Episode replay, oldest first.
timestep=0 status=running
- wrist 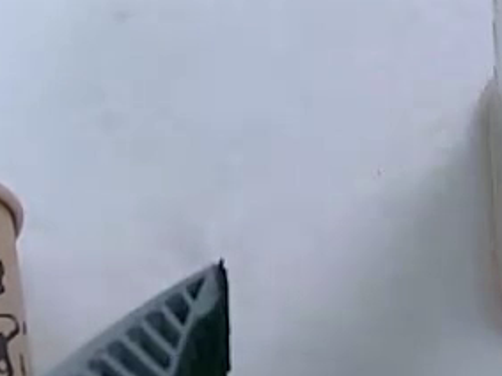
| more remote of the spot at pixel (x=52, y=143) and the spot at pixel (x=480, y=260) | The spot at pixel (x=52, y=143). |
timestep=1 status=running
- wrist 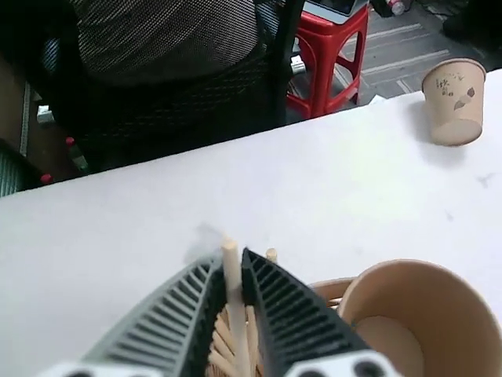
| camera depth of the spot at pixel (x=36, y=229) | 42 centimetres. |
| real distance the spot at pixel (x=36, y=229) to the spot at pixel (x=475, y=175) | 51 centimetres. |
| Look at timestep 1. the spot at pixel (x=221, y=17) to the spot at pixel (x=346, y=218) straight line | 34 centimetres. |
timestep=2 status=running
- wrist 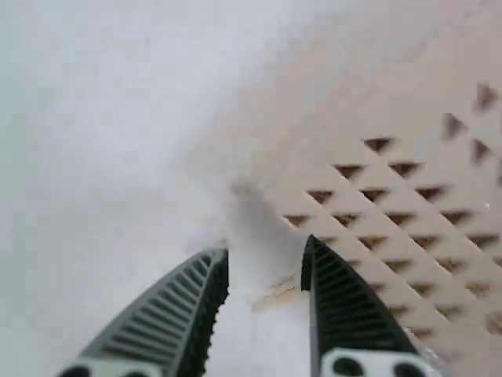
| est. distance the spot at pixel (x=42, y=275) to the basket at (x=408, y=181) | 27 centimetres. |
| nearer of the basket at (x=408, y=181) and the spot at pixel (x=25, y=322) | The basket at (x=408, y=181). |
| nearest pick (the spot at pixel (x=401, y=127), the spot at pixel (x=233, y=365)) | The spot at pixel (x=401, y=127). |
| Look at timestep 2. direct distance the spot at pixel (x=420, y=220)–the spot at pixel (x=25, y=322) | 30 centimetres. |
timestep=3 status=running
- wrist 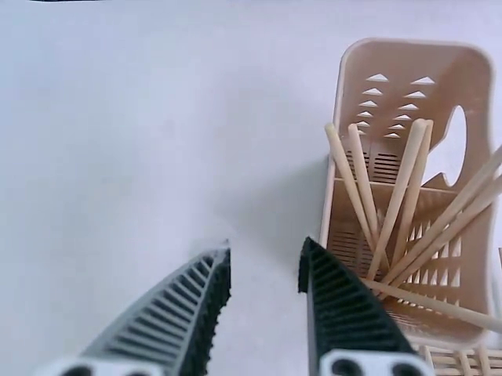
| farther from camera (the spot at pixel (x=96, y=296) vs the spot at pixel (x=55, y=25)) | The spot at pixel (x=55, y=25). |
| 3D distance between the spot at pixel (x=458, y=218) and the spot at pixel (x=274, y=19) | 29 centimetres. |
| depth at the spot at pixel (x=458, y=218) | 18 centimetres. |
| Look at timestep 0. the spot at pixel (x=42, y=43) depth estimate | 23 centimetres. |
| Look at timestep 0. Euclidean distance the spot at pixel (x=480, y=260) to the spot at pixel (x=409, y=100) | 4 centimetres. |
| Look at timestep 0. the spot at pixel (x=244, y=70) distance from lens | 21 centimetres. |
